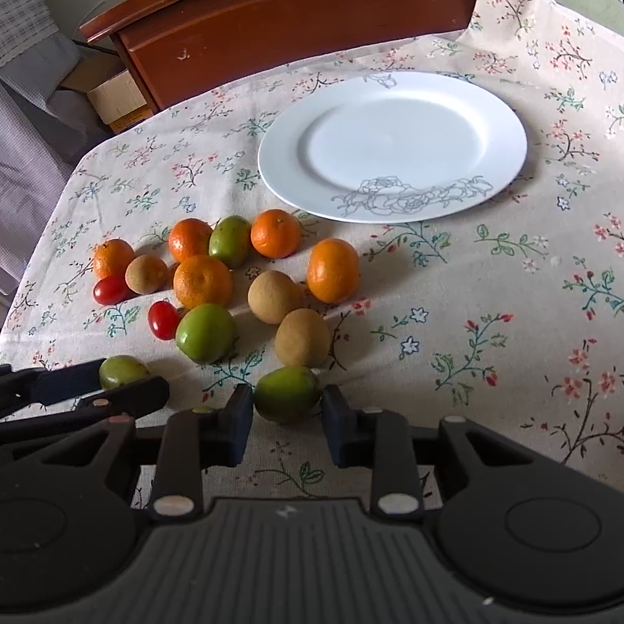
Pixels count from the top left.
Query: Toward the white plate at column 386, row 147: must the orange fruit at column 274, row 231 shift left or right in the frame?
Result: right
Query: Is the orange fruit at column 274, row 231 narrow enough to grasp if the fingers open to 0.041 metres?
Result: yes
